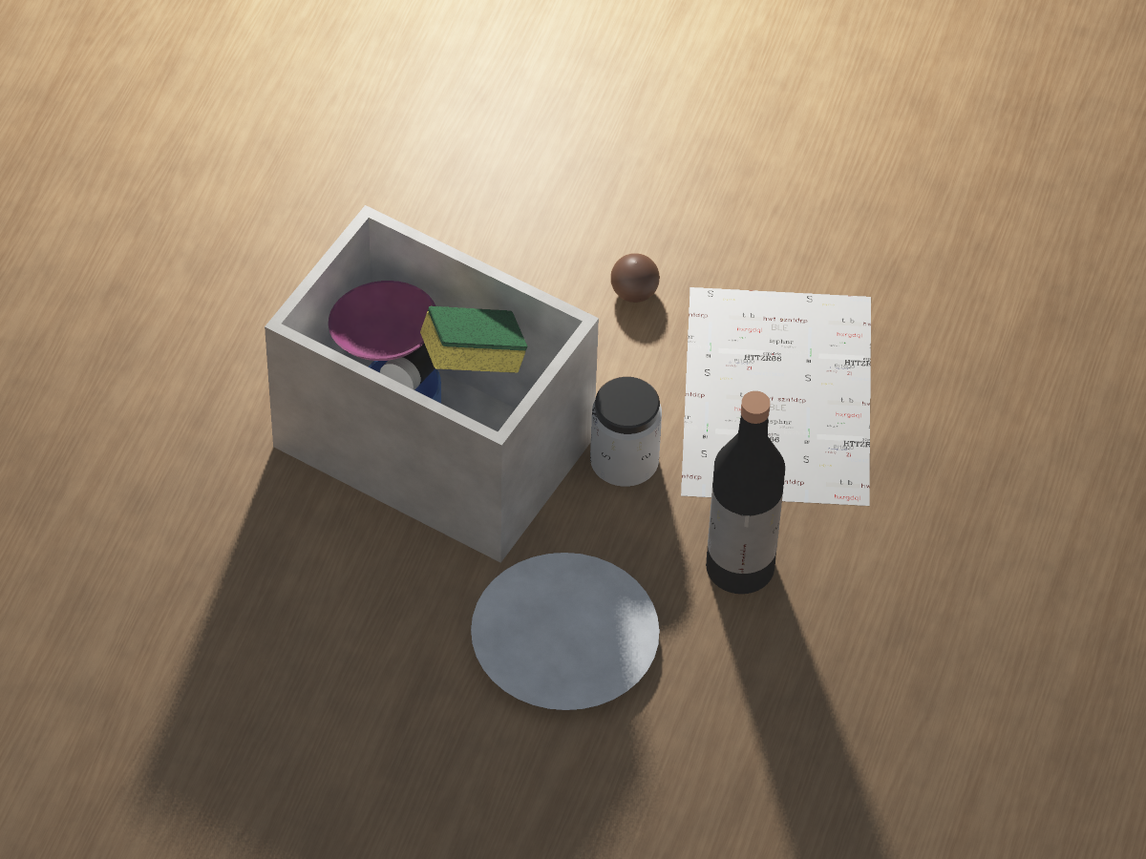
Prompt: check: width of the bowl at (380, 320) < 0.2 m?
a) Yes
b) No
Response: a) Yes

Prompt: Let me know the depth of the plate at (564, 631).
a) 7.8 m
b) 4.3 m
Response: b) 4.3 m

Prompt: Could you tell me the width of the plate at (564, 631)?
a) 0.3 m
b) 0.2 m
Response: b) 0.2 m

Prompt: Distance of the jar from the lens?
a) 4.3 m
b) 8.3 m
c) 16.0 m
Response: a) 4.3 m

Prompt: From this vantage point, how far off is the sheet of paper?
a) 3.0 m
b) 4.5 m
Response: b) 4.5 m

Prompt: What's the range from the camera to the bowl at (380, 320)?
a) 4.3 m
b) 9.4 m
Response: a) 4.3 m

